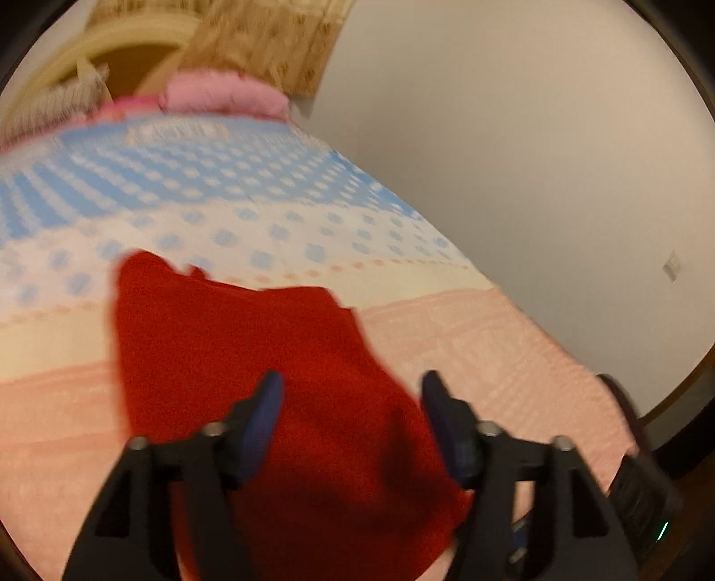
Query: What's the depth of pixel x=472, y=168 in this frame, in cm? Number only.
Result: 112
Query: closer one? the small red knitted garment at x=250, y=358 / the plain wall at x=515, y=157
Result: small red knitted garment
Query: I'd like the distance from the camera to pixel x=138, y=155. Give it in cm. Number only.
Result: 38
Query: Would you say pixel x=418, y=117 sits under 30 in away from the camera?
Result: Nope
